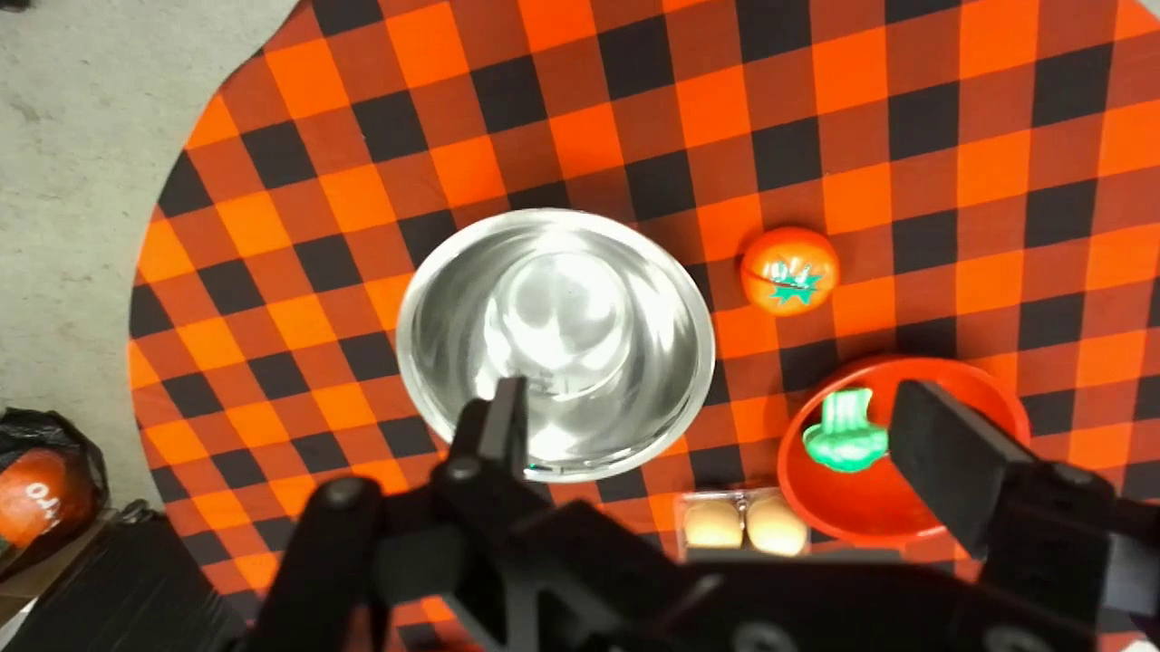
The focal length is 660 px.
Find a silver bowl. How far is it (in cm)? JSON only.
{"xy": [549, 297], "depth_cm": 48.0}
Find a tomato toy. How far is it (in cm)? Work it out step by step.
Position in the image: (791, 259)
Edge pixels: (740, 271), (838, 271)
Size in the image = 838 − 740 = 98 px
Real size ≈ 6.2 cm
Distance = focal length × real size ÷ size in the image = 660 × 6.2 ÷ 98 = 41.8 cm
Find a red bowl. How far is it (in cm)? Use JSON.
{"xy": [864, 508], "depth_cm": 50.9}
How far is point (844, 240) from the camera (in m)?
0.45
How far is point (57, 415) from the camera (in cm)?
163.2
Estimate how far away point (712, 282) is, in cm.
47.4
